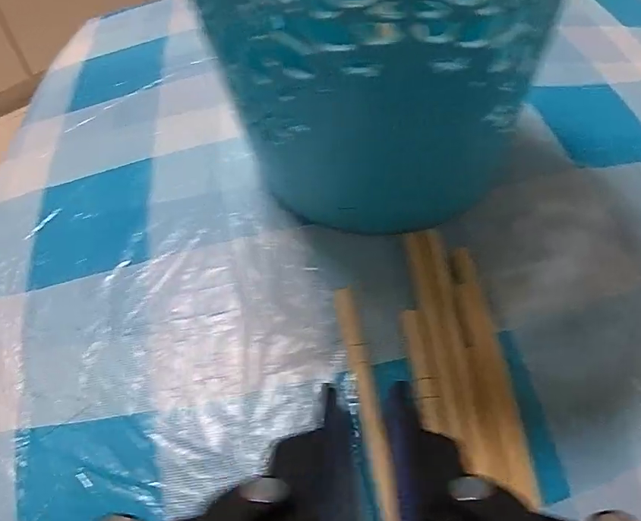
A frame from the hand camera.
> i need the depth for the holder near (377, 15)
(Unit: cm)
8.4
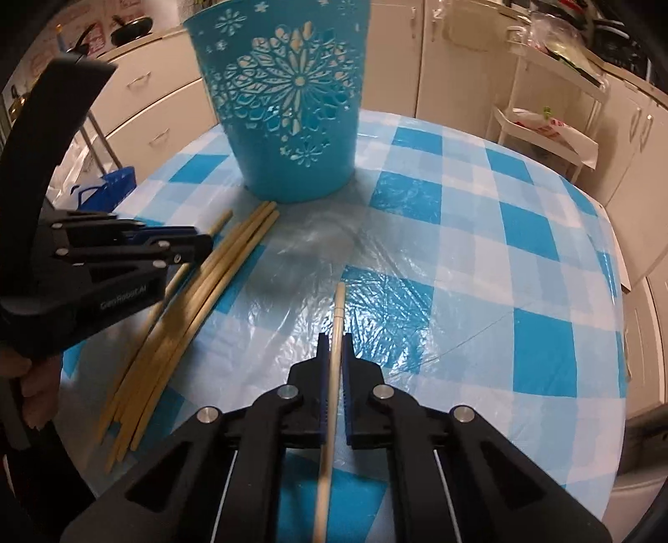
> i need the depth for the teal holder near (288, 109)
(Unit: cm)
12.5
